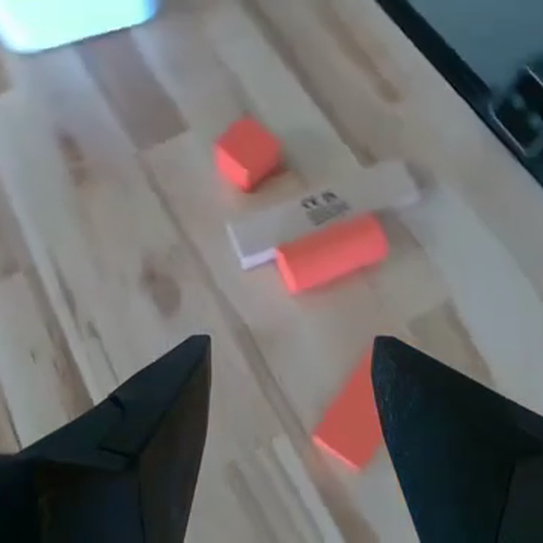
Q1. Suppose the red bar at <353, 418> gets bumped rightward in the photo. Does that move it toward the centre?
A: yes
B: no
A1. B: no

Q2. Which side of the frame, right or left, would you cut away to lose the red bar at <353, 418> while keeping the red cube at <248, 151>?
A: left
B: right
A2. B: right

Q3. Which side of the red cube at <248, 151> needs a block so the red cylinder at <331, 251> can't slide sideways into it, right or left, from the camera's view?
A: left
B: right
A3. B: right

